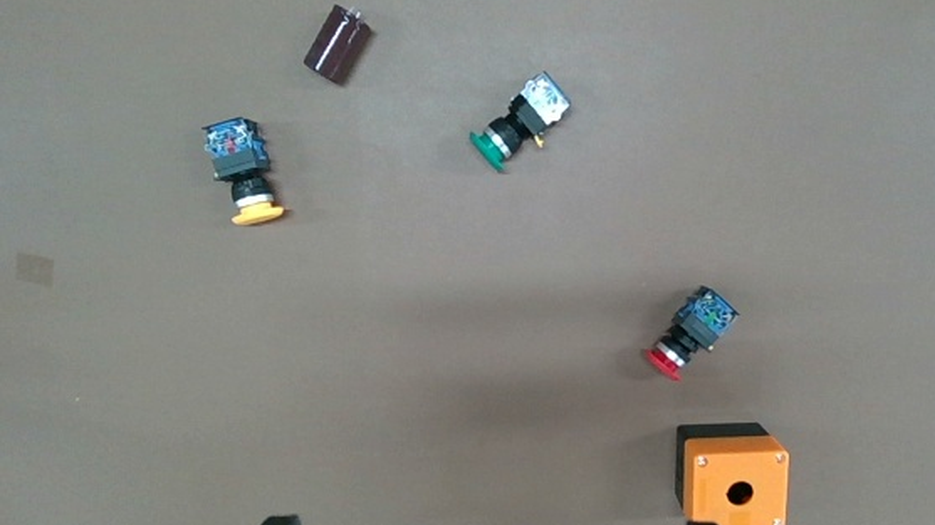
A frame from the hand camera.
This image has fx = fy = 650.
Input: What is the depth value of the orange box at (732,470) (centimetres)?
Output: Depth: 52.1 cm.
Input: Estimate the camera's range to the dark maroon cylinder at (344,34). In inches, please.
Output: Looks like 19.2 in.
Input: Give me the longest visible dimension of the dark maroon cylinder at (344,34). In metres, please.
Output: Probably 0.053 m.
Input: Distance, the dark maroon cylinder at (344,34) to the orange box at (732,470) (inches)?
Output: Around 17.9 in, point to point.
